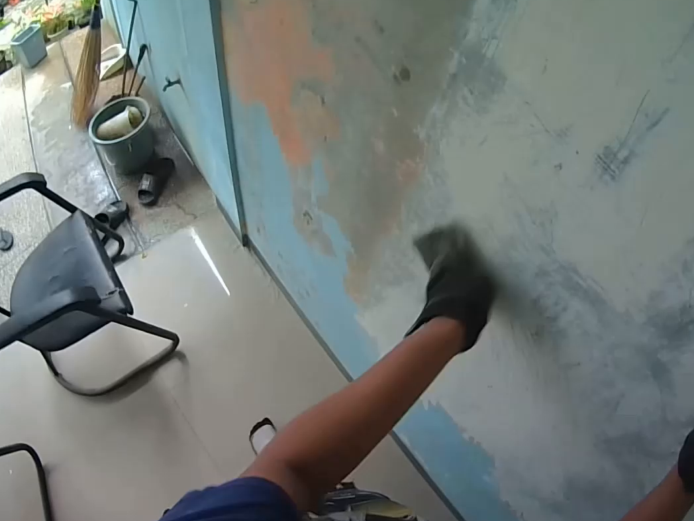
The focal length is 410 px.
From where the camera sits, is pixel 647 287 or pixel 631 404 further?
pixel 631 404

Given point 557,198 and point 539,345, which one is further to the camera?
point 539,345

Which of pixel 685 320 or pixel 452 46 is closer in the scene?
pixel 685 320

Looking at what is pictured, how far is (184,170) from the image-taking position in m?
1.834

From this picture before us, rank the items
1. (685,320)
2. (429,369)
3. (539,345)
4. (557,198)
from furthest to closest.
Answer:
(539,345) > (429,369) > (557,198) > (685,320)

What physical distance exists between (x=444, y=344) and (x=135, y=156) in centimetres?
190.3

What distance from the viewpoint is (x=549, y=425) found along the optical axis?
1.773 ft

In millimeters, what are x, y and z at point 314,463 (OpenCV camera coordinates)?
(-33, 193, 356)

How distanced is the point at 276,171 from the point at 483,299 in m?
0.716

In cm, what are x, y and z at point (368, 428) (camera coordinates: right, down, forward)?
(2.1, 16.9, 38.7)

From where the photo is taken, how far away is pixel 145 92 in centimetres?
201.6

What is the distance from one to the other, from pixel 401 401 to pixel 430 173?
0.283 m

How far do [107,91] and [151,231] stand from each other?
3.902ft

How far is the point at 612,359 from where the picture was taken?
0.376 meters

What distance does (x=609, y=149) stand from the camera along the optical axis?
0.922 ft

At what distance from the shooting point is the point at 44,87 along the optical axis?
2108 millimetres

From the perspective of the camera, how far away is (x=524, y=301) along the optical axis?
473mm

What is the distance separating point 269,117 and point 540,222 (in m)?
0.665

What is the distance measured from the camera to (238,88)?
3.062ft

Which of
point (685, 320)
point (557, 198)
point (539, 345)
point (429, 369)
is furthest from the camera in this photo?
point (539, 345)

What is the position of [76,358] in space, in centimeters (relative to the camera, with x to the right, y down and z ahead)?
(-110.1, 38.2, 134.9)

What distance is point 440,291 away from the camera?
448 mm

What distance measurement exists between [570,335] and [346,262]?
1.816 ft
